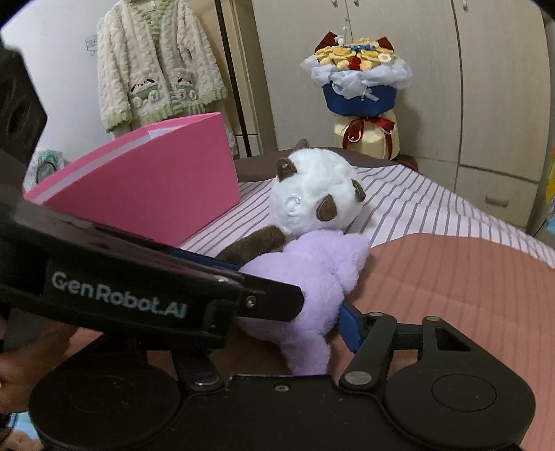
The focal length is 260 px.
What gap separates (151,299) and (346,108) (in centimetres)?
65.7

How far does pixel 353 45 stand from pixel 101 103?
0.90 meters

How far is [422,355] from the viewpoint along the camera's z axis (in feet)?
0.21

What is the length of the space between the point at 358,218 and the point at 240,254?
120 mm

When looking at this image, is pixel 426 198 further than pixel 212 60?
No

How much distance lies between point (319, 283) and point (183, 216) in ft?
0.56

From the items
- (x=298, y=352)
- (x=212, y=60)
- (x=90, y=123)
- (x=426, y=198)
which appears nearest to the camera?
(x=298, y=352)

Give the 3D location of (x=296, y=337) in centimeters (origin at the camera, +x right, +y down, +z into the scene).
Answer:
(0.8, 4.7, 12.8)

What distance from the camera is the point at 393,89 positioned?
51.6cm

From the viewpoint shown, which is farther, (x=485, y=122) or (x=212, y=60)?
(x=212, y=60)

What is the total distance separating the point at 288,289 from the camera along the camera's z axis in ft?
0.38

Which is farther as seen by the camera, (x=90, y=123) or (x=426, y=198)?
(x=90, y=123)

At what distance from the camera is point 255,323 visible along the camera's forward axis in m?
0.13

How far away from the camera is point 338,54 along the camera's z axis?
0.49 metres

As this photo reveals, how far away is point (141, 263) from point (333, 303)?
4.07 inches

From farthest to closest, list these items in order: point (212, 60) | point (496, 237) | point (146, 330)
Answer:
point (212, 60), point (496, 237), point (146, 330)

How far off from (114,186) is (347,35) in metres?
0.85

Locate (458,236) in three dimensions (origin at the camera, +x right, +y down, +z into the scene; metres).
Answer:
(0.168, -0.009, 0.203)

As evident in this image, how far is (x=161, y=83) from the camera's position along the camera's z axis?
80.4 centimetres

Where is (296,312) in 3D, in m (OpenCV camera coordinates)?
(0.007, 0.032, 0.121)

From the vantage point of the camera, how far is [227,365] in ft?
0.47

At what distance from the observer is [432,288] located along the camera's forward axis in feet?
0.54

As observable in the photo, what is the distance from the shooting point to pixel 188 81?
90.5 centimetres
